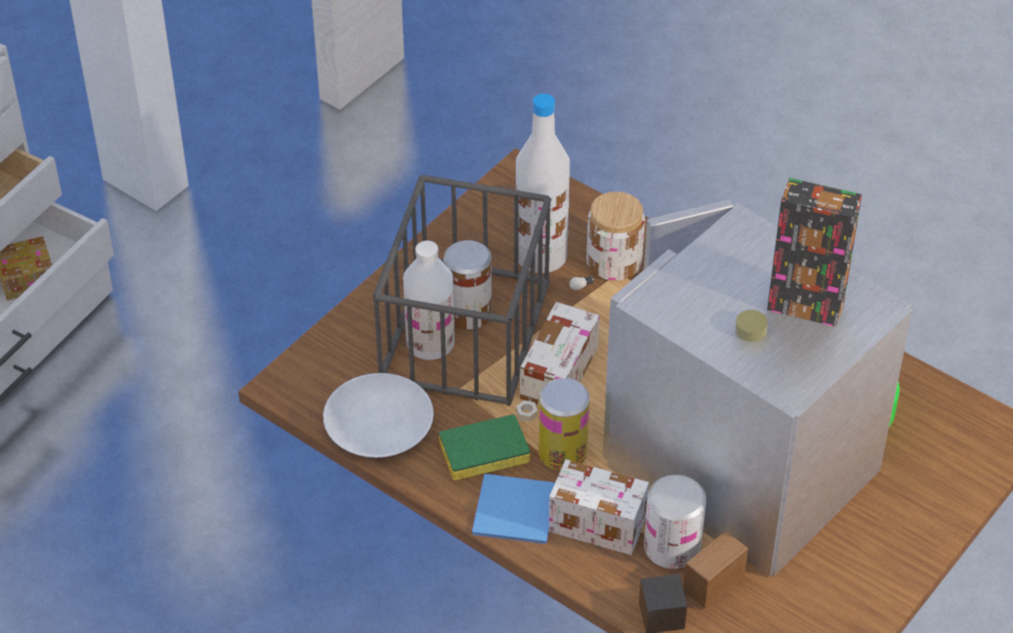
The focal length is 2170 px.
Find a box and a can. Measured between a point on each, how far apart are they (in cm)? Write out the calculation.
Box: at (813, 251), depth: about 259.8 cm
Can: at (674, 521), depth: about 273.7 cm
Gap in the image plane: about 37.0 cm
Depth gap = 273.7 - 259.8 = 13.9 cm
Total distance = sqrt(gap in the image plane^2 + depth gap^2) = sqrt(37.0^2 + 13.9^2) = 39.5 cm
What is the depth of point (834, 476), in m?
2.793
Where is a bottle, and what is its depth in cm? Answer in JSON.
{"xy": [544, 179], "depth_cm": 304.9}
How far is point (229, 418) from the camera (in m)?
4.000
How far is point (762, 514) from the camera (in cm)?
273.7
